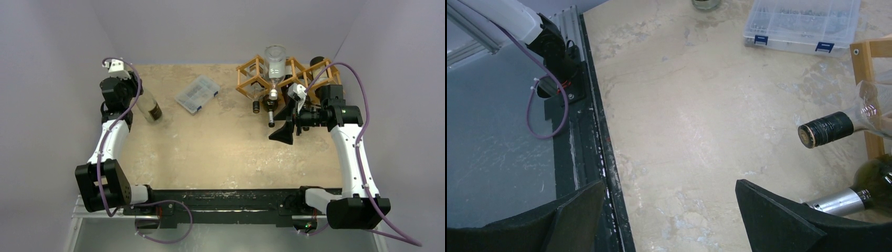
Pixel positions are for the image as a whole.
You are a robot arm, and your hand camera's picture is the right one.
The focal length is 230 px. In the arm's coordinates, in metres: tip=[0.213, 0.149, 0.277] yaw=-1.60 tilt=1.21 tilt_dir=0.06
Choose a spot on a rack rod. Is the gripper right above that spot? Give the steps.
Rack rod: at (862, 52)
Spot straight below the gripper: (709, 220)
Error right in the picture ≈ 0.213 m
Error up in the picture ≈ 0.167 m
Picture right, in the arm's axes = (cos(yaw), sin(yaw)) = (cos(-1.60), sin(-1.60)) = (-0.029, -1.000)
Picture up, in the arm's axes = (-sin(yaw), cos(yaw)) = (1.000, -0.029)
Move = error right · picture right + error up · picture up = 0.213 · (-0.029, -1.000) + 0.167 · (1.000, -0.029) = (0.161, -0.218) m
Goal = tip + move = (0.213, 0.149) + (0.161, -0.218) = (0.374, -0.069) m
Length of the move = √(0.161² + (-0.218)²) = 0.271 m
Lined up (within 0.02 m)? 0.271 ≥ 0.02, so no
